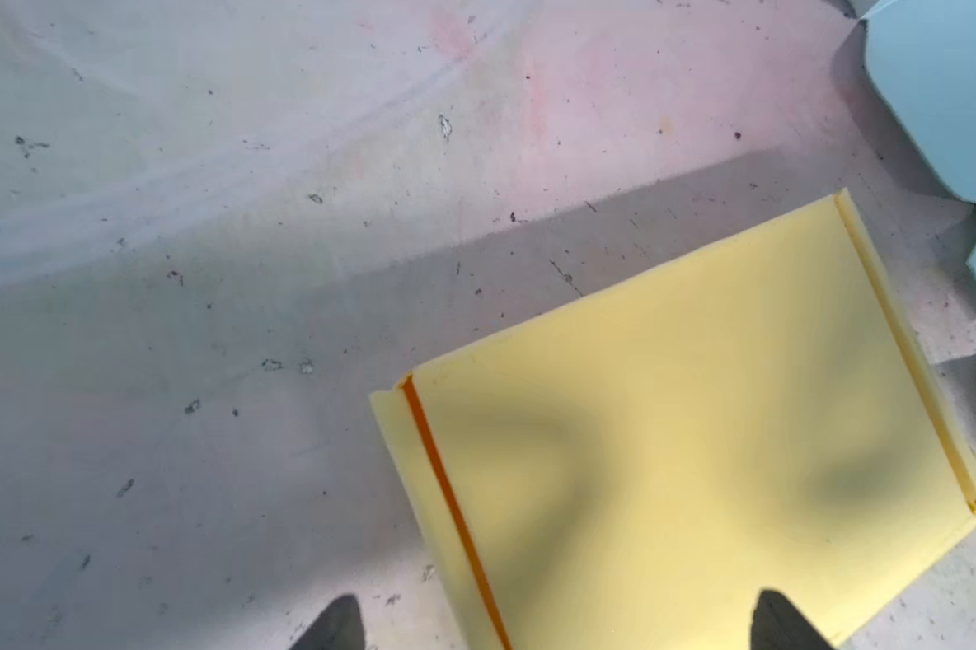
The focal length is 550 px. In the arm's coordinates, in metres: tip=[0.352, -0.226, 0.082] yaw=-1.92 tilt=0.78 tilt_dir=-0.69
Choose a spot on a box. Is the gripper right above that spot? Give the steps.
Box: at (682, 444)
Where the gripper would land: (504, 584)
Offset right in the image ≈ 0.046 m
Offset up in the image ≈ 0.028 m
Image right, in the arm's axes = (cos(yaw), sin(yaw)) = (cos(-1.92), sin(-1.92)) = (-0.342, -0.940)
Image up, in the arm's axes = (-sin(yaw), cos(yaw)) = (0.940, -0.342)
Move = offset right · image right + offset up · image up = 0.046 · (-0.342, -0.940) + 0.028 · (0.940, -0.342) = (0.011, -0.053) m
Goal = tip + move = (0.352, -0.226) + (0.011, -0.053) = (0.363, -0.279) m
Length of the move = √(0.011² + (-0.053)²) = 0.054 m
Lined up (within 0.02 m)? 0.054 ≥ 0.02, so no
